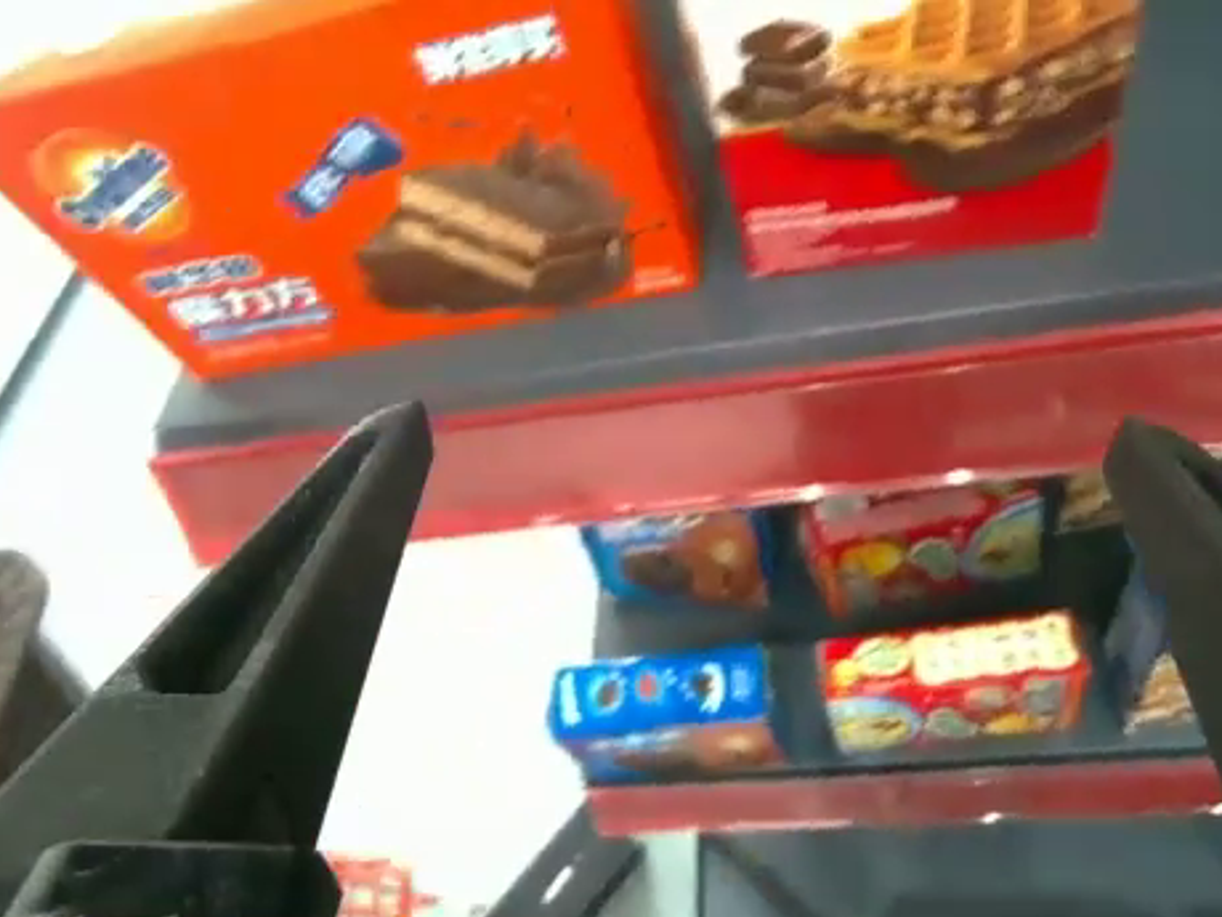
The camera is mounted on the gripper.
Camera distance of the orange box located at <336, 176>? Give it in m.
0.210 m
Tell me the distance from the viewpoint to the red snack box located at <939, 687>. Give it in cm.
49.8 cm
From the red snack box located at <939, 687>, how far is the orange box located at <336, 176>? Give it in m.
0.407 m
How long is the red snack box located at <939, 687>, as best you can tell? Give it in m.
0.142 m
